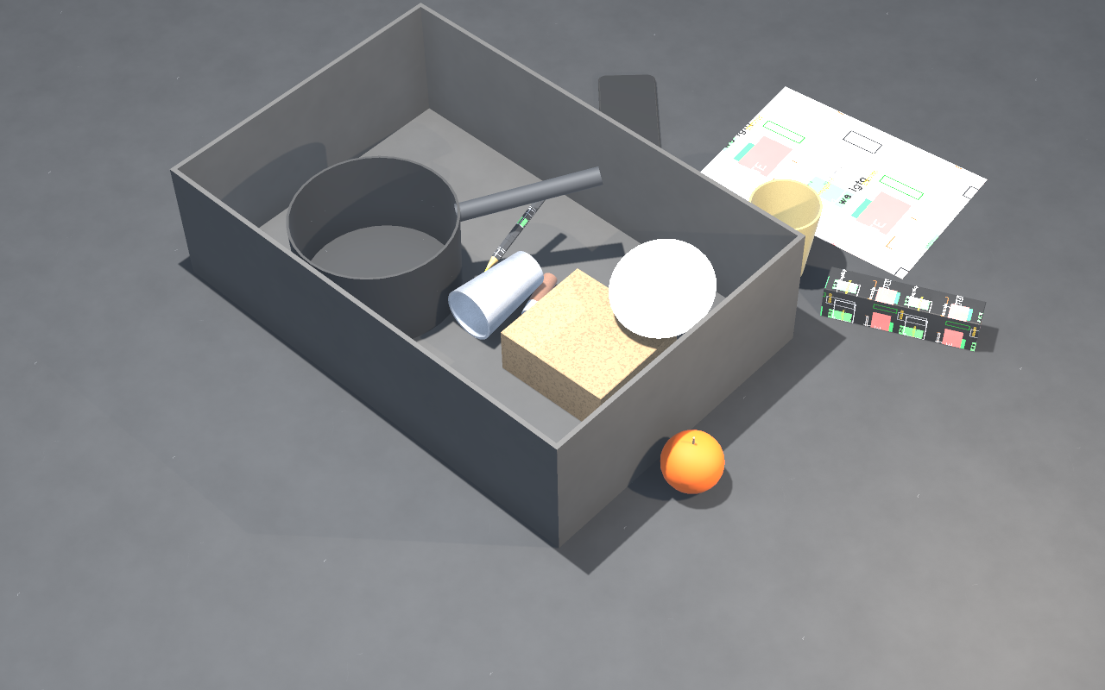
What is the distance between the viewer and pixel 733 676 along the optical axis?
6.244 ft

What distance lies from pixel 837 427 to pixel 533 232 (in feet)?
1.50

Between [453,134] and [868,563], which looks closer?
[868,563]

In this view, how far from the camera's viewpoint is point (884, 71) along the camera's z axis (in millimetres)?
2503

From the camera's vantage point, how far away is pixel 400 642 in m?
1.94

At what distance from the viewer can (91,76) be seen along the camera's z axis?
8.263 ft

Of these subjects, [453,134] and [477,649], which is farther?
[453,134]

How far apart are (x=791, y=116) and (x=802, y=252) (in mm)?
409

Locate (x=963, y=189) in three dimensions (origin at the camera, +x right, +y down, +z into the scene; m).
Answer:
(0.512, -0.194, 2.355)

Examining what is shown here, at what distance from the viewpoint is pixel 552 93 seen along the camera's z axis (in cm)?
224.5

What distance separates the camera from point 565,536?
2.00m

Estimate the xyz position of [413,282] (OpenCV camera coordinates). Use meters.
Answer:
(-0.156, -0.070, 2.131)

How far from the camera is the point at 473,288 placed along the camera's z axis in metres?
2.16

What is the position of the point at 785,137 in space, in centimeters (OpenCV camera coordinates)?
(29.7, -26.5, 242.1)

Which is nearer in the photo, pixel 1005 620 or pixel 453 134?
pixel 1005 620

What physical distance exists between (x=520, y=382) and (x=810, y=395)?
0.33 m

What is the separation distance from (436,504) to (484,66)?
57.8 cm

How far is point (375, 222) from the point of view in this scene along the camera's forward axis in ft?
7.59

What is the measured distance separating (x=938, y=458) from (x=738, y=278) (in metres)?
0.31

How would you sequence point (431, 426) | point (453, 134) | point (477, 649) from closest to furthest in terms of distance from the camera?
1. point (477, 649)
2. point (431, 426)
3. point (453, 134)

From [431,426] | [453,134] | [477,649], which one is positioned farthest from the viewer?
[453,134]

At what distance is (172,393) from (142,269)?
8.05 inches

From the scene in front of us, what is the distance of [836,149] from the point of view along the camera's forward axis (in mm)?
2405
